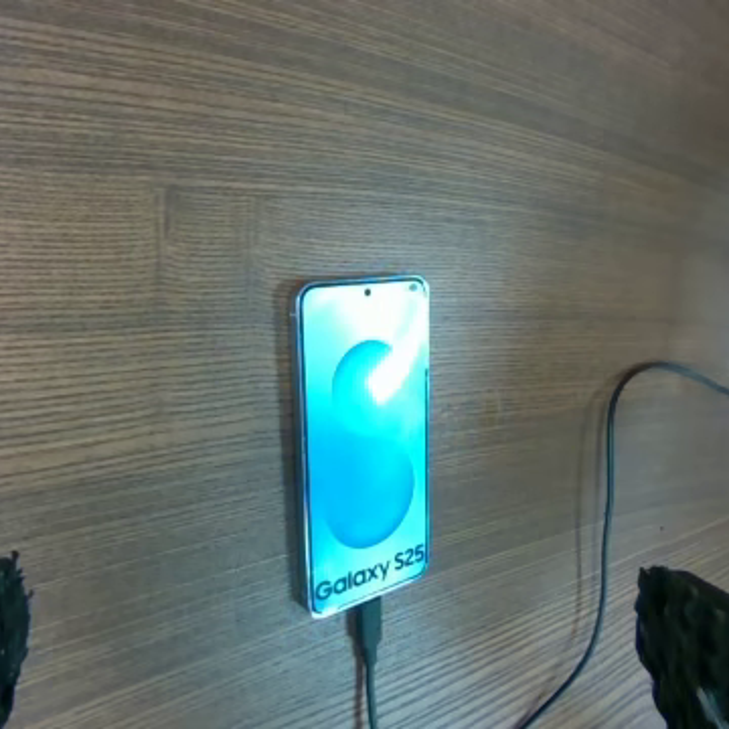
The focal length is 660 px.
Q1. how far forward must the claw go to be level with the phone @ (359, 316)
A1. 18.6 centimeters in the pointing direction.

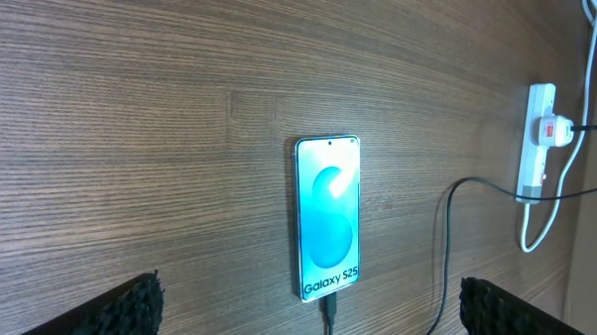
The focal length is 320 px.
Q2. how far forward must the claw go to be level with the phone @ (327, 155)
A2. 18.8 centimeters in the pointing direction.

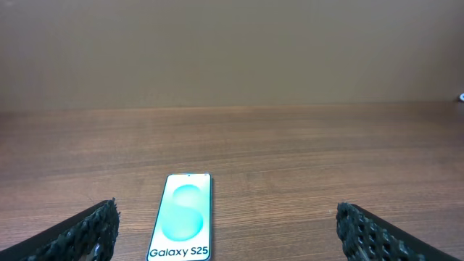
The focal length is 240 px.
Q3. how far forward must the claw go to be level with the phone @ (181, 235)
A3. 12.4 centimeters in the pointing direction.

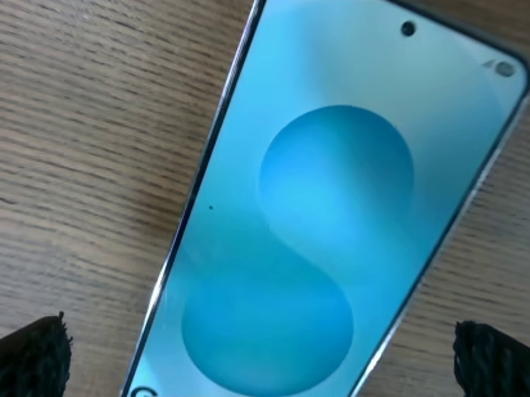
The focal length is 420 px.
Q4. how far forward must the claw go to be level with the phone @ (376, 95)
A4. 3.2 centimeters in the pointing direction.

